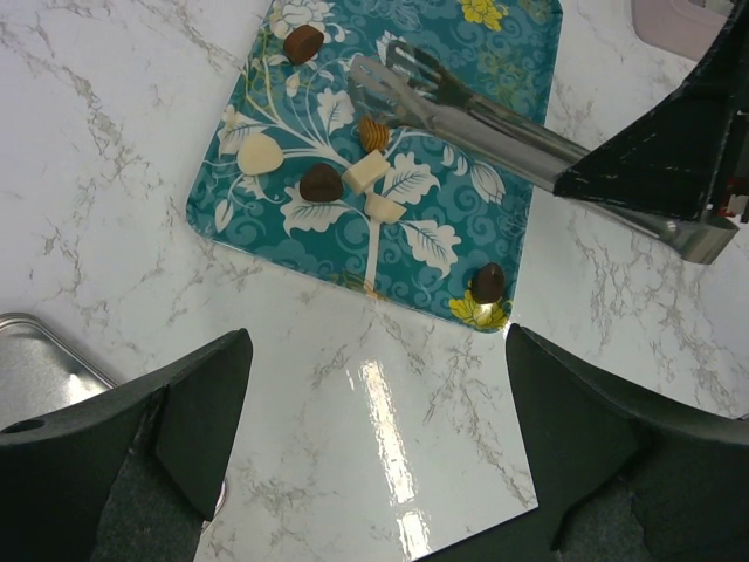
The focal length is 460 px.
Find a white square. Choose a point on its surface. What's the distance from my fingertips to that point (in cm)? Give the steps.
Where the fingertips would meet: pixel (375, 340), depth ≈ 14.9 cm
White square: pixel (365, 171), depth ≈ 36.3 cm
Forward = object depth − fingertip depth = 36.3 − 14.9 = 21.4 cm
Right of the fingertips ≈ -1.0 cm
Down from the fingertips ≈ -10.7 cm
Straight-line distance = √(forward² + right² + down²) = √(21.4² + (-1.0)² + (-10.7)²) = 23.9 cm
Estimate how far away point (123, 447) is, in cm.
7.7
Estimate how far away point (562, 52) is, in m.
0.486
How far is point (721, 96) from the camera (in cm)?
21.2
